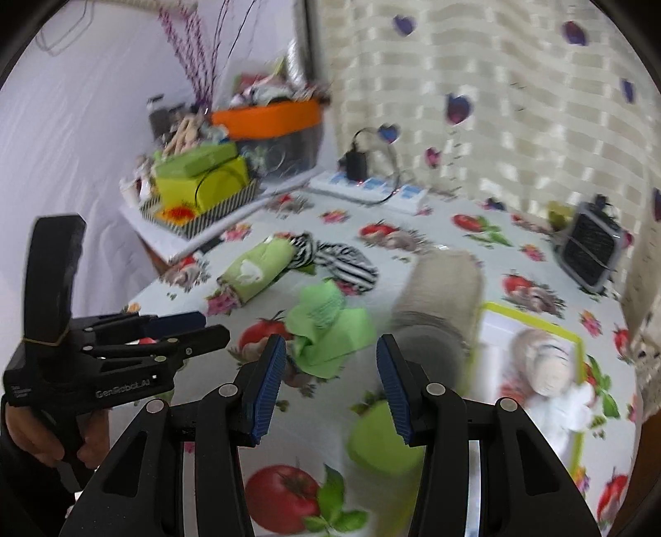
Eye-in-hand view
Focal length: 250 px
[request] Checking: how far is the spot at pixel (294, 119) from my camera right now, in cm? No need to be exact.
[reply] 52
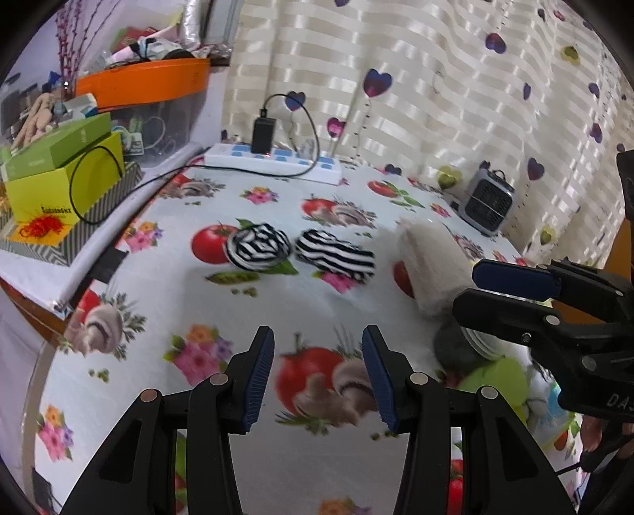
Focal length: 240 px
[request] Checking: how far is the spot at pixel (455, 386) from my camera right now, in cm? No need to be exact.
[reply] 20
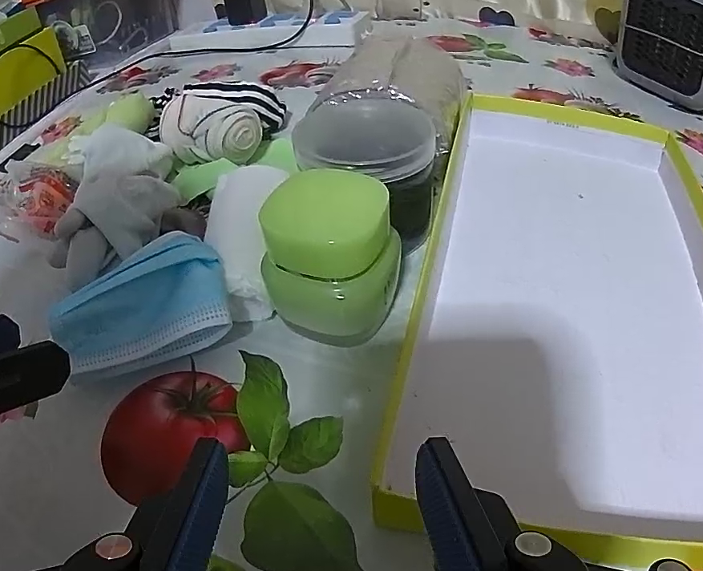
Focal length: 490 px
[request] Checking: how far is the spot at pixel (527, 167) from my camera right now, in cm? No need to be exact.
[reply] 30
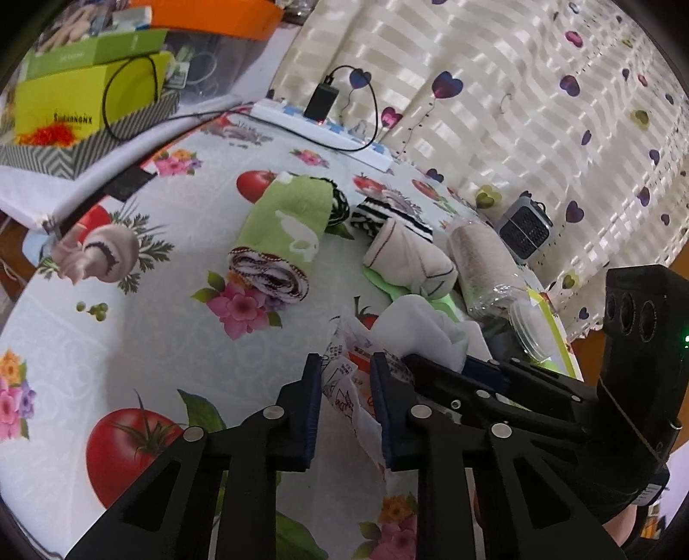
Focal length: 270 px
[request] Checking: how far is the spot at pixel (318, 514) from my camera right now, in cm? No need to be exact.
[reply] 10
